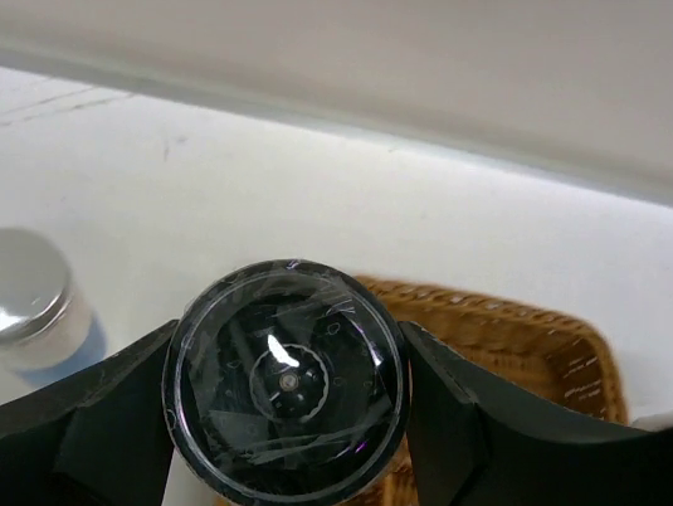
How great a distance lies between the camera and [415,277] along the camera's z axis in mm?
459

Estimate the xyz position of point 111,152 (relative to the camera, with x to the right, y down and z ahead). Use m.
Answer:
(-0.207, -0.092, 0.443)

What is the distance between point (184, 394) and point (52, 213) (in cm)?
35.4

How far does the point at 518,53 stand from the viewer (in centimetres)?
46.0

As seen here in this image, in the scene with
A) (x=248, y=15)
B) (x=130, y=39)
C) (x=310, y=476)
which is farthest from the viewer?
(x=130, y=39)

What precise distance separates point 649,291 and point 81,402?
0.574 meters

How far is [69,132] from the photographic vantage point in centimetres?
44.2

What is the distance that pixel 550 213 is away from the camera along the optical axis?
53.9cm

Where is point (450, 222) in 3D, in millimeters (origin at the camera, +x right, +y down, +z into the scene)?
(114, -30, 500)

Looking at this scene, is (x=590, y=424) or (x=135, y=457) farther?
(x=135, y=457)

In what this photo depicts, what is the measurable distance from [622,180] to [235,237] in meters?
0.457

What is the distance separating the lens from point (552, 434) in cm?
6.4

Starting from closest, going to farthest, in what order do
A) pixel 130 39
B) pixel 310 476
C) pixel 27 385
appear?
pixel 310 476 → pixel 27 385 → pixel 130 39

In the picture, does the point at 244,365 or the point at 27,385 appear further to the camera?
the point at 27,385

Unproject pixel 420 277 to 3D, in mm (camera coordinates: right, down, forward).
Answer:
(78, 23, 461)

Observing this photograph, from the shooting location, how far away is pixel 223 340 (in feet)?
0.416

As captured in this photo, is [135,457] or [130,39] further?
[130,39]

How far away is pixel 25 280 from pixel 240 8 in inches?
12.57

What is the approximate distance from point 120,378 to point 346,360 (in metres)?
0.057

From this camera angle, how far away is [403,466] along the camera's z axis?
1.174ft

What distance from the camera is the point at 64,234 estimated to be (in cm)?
39.6

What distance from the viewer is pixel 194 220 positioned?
431mm
